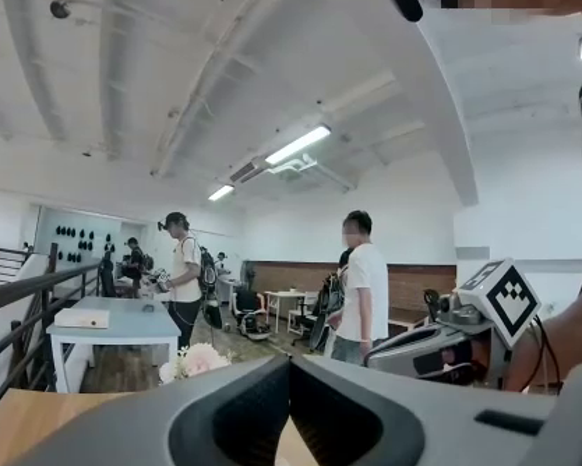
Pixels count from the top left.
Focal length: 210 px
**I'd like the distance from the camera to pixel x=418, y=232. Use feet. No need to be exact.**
Close to 9 ft.

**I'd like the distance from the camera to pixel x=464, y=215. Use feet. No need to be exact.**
Close to 7 ft.

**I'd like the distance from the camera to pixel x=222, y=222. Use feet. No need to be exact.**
Close to 19 ft.

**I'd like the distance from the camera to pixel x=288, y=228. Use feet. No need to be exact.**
Close to 16 ft.

